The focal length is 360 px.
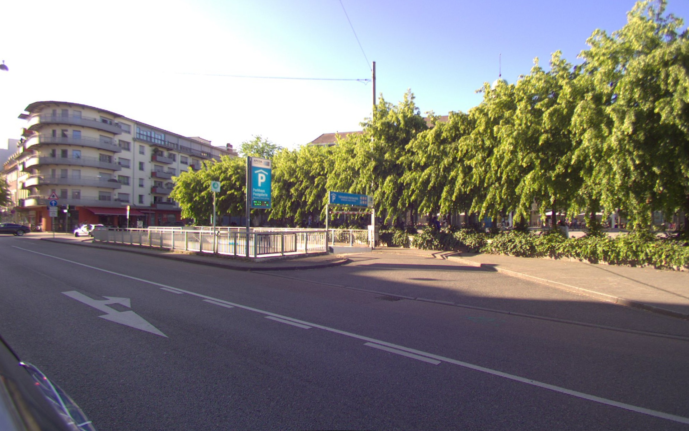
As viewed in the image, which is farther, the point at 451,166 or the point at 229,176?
the point at 229,176

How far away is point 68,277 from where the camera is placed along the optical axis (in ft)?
32.8

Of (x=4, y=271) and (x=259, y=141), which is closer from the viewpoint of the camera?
(x=4, y=271)

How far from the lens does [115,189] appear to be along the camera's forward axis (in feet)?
183

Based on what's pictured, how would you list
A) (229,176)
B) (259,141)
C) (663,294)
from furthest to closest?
1. (259,141)
2. (229,176)
3. (663,294)

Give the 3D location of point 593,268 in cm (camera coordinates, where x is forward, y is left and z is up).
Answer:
(1092, -774, -162)

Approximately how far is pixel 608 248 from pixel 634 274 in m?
2.03

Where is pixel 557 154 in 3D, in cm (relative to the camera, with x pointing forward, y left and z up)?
(1295, -789, 209)

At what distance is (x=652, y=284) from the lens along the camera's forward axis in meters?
8.46

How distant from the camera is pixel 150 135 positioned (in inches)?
2533

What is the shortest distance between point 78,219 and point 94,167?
7818mm

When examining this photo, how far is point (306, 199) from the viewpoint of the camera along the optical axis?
27516 millimetres

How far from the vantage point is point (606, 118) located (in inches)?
434

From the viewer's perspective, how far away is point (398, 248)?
20.5 metres

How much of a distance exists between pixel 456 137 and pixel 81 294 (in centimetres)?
1578

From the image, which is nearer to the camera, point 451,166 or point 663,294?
point 663,294

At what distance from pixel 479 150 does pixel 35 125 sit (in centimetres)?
6132

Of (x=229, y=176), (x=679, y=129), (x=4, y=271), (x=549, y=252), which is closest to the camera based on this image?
(x=679, y=129)

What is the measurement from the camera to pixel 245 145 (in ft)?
174

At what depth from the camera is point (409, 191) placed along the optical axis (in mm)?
17685

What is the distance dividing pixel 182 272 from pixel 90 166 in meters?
52.0

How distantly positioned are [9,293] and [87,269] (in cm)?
441

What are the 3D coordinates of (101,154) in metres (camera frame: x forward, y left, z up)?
(54.85, 36.49, 8.80)
